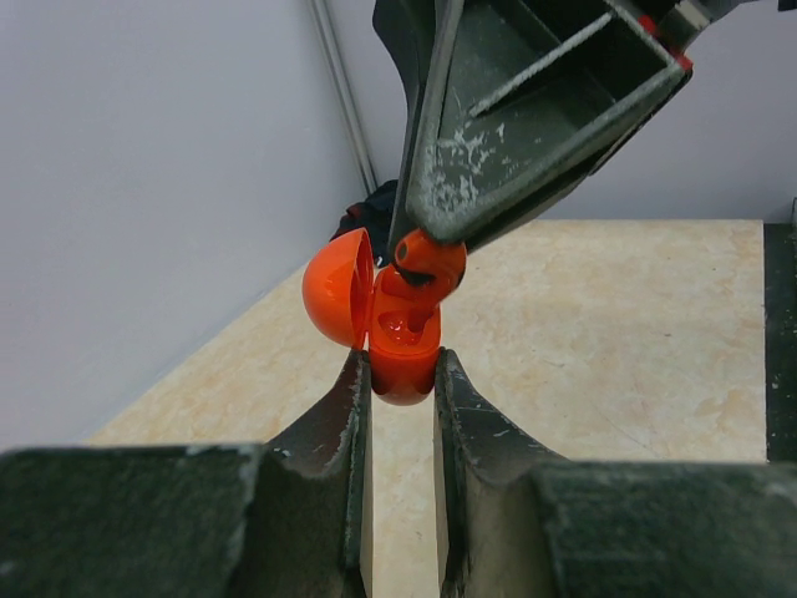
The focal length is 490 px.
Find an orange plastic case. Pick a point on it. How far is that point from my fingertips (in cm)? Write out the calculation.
Where the fingertips would meet: at (408, 362), depth ≈ 14.9 cm
Orange plastic case: at (353, 308), depth ≈ 12.7 cm
Ahead = object depth - fingertip depth = 12.7 - 14.9 = -2.2 cm
Right of the fingertips ≈ -1.4 cm
Down from the fingertips ≈ -1.7 cm
Straight-line distance = √(ahead² + right² + down²) = √((-2.2)² + (-1.4)² + (-1.7)²) = 3.1 cm
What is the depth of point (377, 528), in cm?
40.7
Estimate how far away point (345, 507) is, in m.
0.089
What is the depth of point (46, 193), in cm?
56.4
